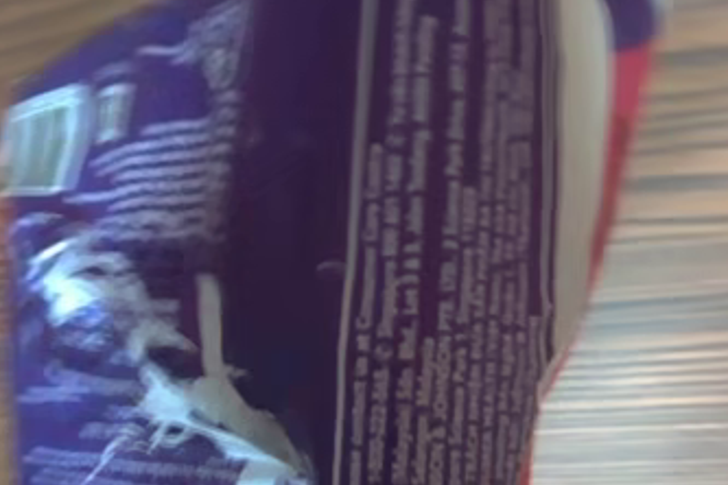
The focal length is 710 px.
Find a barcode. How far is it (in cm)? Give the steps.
Position in the image: (47, 123)
Edge pixels: (41, 193), (45, 93)
Apparent span = √((45 - 41)² + (193 - 93)²) = 100 px
Actual span ≈ 2.8 cm
Depth = focal length · actual span / apparent span = 710 · 2.8 / 100 = 19.9 cm
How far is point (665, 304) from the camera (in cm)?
19.0
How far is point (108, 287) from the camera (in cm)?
20.4
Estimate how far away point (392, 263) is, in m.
0.06
